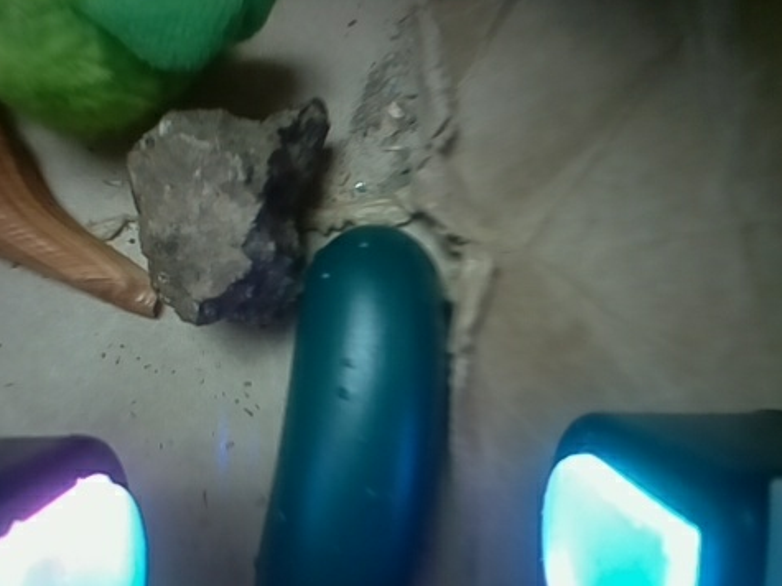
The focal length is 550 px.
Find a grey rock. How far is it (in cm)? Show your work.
Location: (224, 181)
Opposite edges: (225, 112), (244, 320)
Size in pixels = sqrt((244 - 225)^2 + (320 - 112)^2) = 209 px
Actual size ≈ 3.2 cm
Distance from the camera = focal length * actual size / size in pixels = 550 * 3.2 / 209 = 8.4 cm
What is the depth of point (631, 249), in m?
0.093
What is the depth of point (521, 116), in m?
0.095
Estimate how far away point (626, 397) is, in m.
0.090
